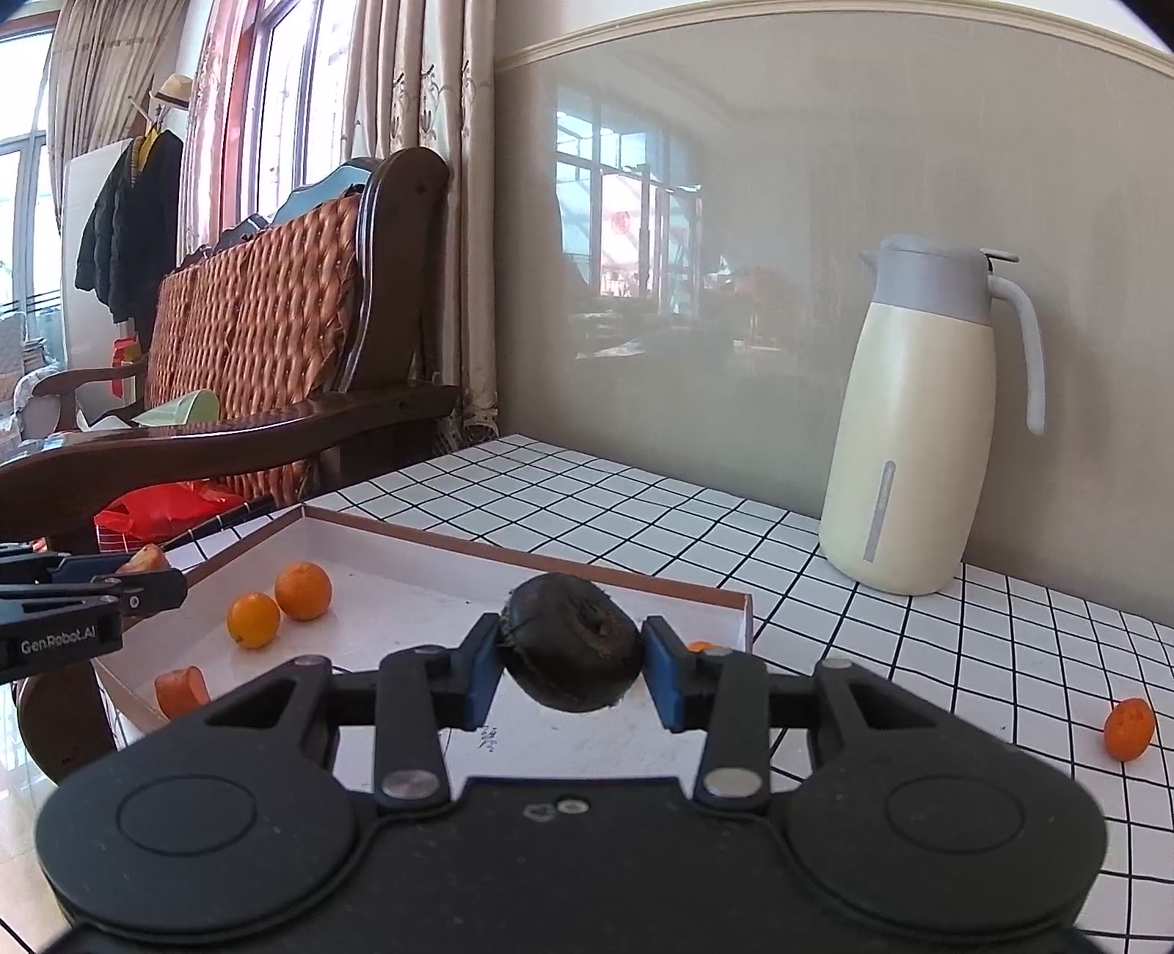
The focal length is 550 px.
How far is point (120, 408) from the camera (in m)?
1.766
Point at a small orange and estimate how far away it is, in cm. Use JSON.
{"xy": [303, 591], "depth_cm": 31.8}
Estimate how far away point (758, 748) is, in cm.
6.5
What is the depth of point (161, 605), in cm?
18.8
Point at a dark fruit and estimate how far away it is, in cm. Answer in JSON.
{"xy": [569, 643], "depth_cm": 12.6}
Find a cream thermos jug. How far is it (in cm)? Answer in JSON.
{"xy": [919, 402], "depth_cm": 32.9}
